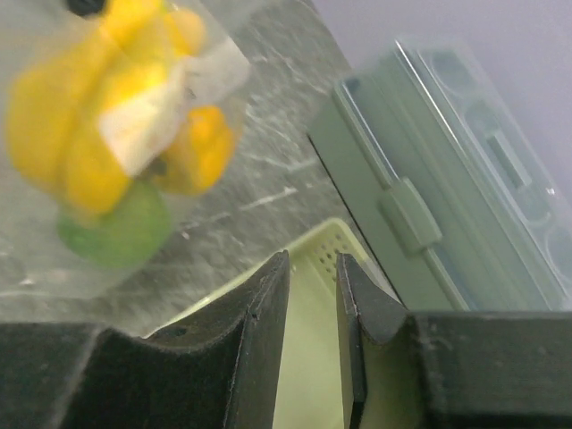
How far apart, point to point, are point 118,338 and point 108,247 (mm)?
approximately 252 millimeters
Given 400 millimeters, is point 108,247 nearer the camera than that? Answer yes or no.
yes
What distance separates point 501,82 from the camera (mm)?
approximately 554 millimeters
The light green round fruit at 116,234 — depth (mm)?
approximately 264 millimeters
